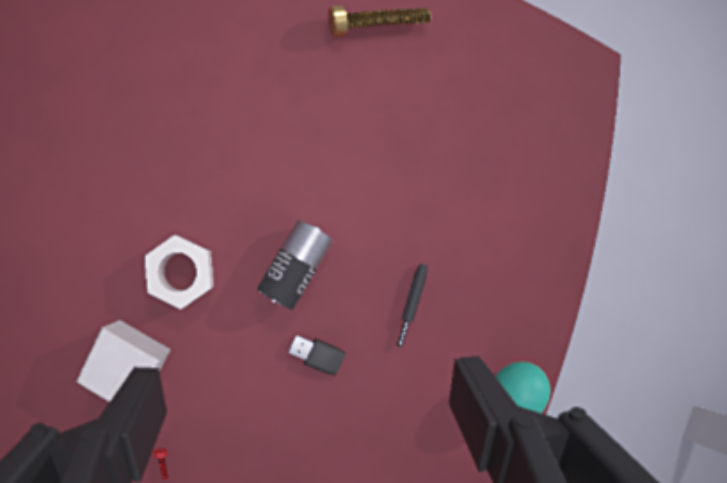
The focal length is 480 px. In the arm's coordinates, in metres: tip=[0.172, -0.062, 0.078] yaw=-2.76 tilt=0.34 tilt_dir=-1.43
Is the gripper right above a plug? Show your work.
Plug: pixel (319, 354)
Where the gripper would land: (282, 320)
Offset right in the picture: about 0.022 m
Offset up in the picture: about -0.022 m
Picture right, in the arm's axes = (cos(yaw), sin(yaw)) = (cos(-2.76), sin(-2.76)) = (-0.928, -0.372)
Picture up, in the arm's axes = (-sin(yaw), cos(yaw)) = (0.372, -0.928)
Move = offset right * picture right + offset up * picture up = 0.022 * (-0.928, -0.372) + (-0.022) * (0.372, -0.928) = (-0.029, 0.012) m
New position = tip + move = (0.172, -0.062) + (-0.029, 0.012) = (0.143, -0.050) m
Distance to move = sqrt((-0.029)^2 + 0.012^2) = 0.031 m
Lined up (within 0.02 m)? 0.031 >= 0.02, so no
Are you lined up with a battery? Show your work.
Battery: pixel (295, 265)
Where the gripper would land: (282, 320)
Offset right in the picture: about 0.008 m
Offset up in the picture: about 0.036 m
Picture right, in the arm's axes = (cos(yaw), sin(yaw)) = (cos(-2.76), sin(-2.76)) = (-0.928, -0.372)
Picture up, in the arm's axes = (-sin(yaw), cos(yaw)) = (0.372, -0.928)
Move = offset right * picture right + offset up * picture up = 0.008 * (-0.928, -0.372) + 0.036 * (0.372, -0.928) = (0.006, -0.036) m
New position = tip + move = (0.172, -0.062) + (0.006, -0.036) = (0.178, -0.098) m
Distance to move = sqrt(0.006^2 + (-0.036)^2) = 0.036 m
Lined up (within 0.02 m)? 0.036 >= 0.02, so no
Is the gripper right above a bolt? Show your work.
Bolt: pixel (160, 457)
Where the gripper would land: (282, 320)
Offset right in the picture: about -0.084 m
Offset up in the picture: about -0.090 m
Picture right, in the arm's axes = (cos(yaw), sin(yaw)) = (cos(-2.76), sin(-2.76)) = (-0.928, -0.372)
Picture up, in the arm's axes = (-sin(yaw), cos(yaw)) = (0.372, -0.928)
Move = offset right * picture right + offset up * picture up = -0.084 * (-0.928, -0.372) + (-0.090) * (0.372, -0.928) = (0.044, 0.115) m
New position = tip + move = (0.172, -0.062) + (0.044, 0.115) = (0.216, 0.053) m
Distance to move = sqrt(0.044^2 + 0.115^2) = 0.123 m
Lined up (within 0.02 m)? 0.123 >= 0.02, so no
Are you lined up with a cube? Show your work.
Cube: pixel (119, 357)
Where the gripper would land: (282, 320)
Offset right in the picture: about -0.097 m
Offset up in the picture: about -0.016 m
Picture right, in the arm's axes = (cos(yaw), sin(yaw)) = (cos(-2.76), sin(-2.76)) = (-0.928, -0.372)
Picture up, in the arm's axes = (-sin(yaw), cos(yaw)) = (0.372, -0.928)
Move = offset right * picture right + offset up * picture up = -0.097 * (-0.928, -0.372) + (-0.016) * (0.372, -0.928) = (0.084, 0.051) m
New position = tip + move = (0.172, -0.062) + (0.084, 0.051) = (0.256, -0.011) m
Distance to move = sqrt(0.084^2 + 0.051^2) = 0.098 m
Lined up (within 0.02 m)? 0.098 >= 0.02, so no
